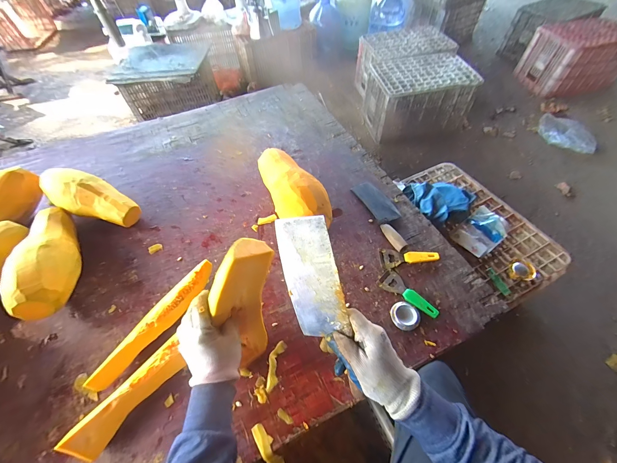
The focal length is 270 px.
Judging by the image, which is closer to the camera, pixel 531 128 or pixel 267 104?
pixel 267 104

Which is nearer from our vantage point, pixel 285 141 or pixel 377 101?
pixel 285 141

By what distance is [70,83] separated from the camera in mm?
1611

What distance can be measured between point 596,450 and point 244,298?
0.95 m

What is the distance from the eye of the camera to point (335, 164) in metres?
0.87

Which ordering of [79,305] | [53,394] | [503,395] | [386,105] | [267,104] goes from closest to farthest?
[53,394], [79,305], [503,395], [267,104], [386,105]

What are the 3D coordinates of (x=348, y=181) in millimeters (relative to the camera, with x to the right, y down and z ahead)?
(123, -157, 833)

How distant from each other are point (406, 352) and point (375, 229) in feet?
1.02

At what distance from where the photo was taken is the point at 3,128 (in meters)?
1.41

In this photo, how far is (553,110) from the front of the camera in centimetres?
119.5

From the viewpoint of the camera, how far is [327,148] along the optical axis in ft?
2.98

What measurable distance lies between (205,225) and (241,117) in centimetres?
47.1

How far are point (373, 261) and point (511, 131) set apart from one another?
105.5cm

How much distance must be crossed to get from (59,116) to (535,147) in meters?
2.43

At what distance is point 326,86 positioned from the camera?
1584 millimetres

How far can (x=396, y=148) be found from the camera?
128.6 centimetres

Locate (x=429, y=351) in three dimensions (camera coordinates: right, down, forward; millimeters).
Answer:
(252, 249, 560)

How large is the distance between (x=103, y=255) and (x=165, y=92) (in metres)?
0.99

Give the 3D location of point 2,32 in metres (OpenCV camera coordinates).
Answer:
(-1.840, -1.195, 1.621)

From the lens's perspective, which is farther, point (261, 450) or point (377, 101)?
point (377, 101)

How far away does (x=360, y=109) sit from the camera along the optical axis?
1.45m

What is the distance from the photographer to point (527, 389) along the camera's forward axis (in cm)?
75.8

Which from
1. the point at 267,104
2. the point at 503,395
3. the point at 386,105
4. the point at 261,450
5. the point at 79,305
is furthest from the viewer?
the point at 386,105
